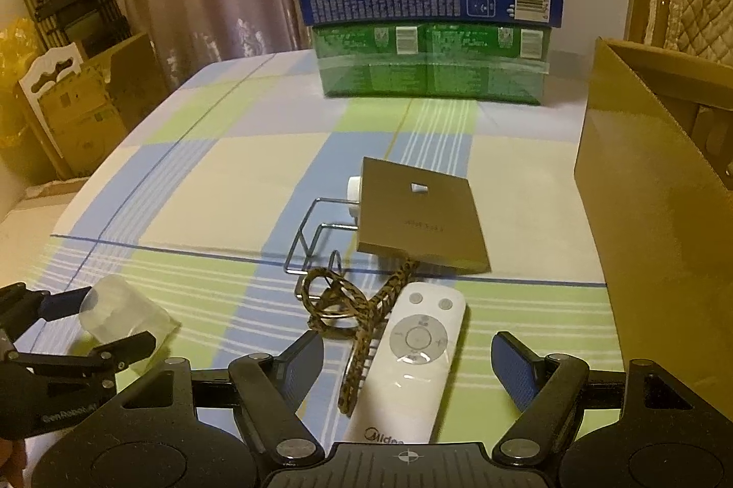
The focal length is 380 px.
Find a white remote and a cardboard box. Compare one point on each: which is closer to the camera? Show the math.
White remote: at (401, 392), depth ≈ 18.5 cm
Cardboard box: at (710, 275), depth ≈ 11.0 cm
Compare the depths: 11.0 < 18.5
Closer: cardboard box
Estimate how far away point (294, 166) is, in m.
0.351
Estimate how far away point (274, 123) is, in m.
0.415
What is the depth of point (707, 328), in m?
0.110
